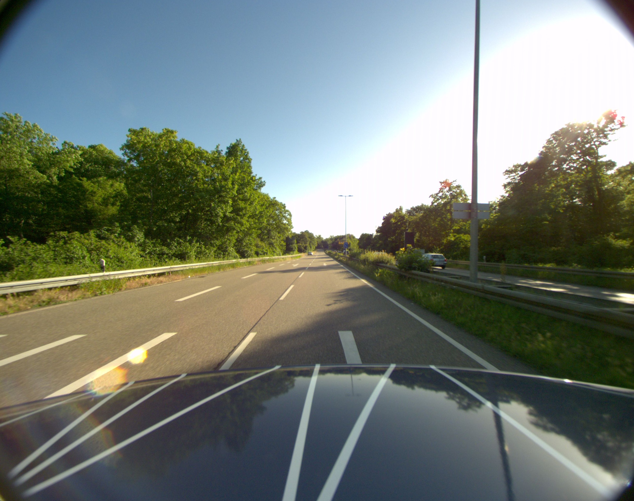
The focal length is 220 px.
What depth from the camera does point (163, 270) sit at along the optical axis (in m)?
12.2

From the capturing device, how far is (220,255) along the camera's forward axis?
74.1 feet

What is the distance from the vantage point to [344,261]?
91.2ft

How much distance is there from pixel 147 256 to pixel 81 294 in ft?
27.4

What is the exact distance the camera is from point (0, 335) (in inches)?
188

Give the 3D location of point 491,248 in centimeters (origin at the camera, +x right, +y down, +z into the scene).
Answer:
(1795, -46, 2313)

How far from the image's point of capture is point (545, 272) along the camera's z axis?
13.6m

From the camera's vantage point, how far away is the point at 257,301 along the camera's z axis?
296 inches

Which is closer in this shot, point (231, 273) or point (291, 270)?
point (231, 273)

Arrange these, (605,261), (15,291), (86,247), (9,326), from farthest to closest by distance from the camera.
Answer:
(605,261)
(86,247)
(15,291)
(9,326)

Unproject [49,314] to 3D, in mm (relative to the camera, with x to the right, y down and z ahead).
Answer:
(-7729, 1767, 6408)

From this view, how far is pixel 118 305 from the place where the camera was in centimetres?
741

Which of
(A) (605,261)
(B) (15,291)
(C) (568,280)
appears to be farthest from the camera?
(A) (605,261)

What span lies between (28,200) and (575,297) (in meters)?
40.0

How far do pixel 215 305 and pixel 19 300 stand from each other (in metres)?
5.93

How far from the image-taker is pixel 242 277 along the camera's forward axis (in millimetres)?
14777

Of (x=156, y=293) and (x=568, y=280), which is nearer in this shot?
(x=156, y=293)

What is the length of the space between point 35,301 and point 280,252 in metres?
36.9

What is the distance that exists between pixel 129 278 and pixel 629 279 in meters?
22.3

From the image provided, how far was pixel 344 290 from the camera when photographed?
9.17 meters

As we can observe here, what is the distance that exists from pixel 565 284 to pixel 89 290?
21.8 metres

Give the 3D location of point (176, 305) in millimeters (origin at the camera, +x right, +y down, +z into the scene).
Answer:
(-4566, 1696, 7162)

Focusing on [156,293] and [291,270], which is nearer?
[156,293]
